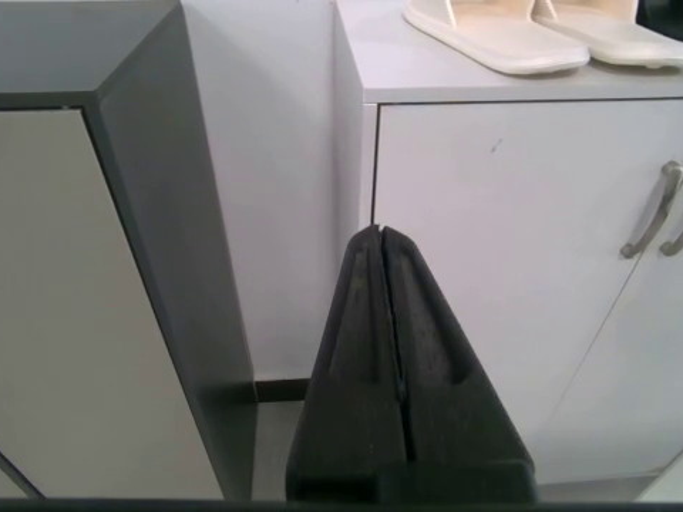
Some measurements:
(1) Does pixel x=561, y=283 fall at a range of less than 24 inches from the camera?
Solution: Yes.
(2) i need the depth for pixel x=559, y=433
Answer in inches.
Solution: Its depth is about 23.2 inches.
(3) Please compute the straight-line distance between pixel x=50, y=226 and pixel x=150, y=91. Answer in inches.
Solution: I get 4.8 inches.
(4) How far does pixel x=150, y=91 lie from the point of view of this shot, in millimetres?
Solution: The camera is 347 millimetres from pixel x=150, y=91.
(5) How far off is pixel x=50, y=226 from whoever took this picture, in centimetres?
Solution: Its depth is about 31.7 centimetres.
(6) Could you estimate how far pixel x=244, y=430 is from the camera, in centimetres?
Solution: 75.8 centimetres or so.
